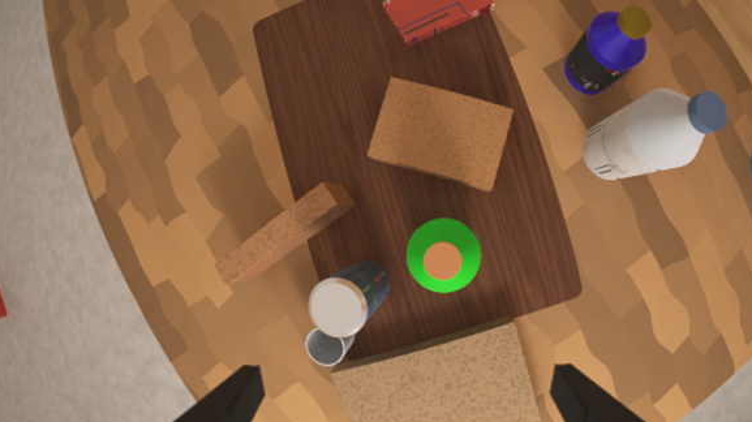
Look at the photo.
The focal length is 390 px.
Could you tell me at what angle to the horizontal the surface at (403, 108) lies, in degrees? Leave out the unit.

0

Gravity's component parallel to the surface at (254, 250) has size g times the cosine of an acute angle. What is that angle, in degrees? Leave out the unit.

90

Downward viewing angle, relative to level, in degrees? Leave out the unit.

79

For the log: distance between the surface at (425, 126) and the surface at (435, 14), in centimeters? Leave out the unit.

14.8

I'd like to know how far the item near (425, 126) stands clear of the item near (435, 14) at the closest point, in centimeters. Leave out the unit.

5.3

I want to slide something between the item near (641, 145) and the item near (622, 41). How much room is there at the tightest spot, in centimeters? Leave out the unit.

3.5

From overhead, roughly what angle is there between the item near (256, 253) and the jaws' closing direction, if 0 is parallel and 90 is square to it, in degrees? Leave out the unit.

33

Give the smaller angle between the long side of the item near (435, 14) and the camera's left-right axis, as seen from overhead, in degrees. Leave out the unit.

27

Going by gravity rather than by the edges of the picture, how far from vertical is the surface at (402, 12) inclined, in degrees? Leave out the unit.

90

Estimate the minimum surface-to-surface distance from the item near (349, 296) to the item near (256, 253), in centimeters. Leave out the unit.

5.6

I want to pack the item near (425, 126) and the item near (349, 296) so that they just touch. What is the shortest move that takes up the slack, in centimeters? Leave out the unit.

11.3

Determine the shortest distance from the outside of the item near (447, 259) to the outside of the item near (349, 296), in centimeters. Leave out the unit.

3.9

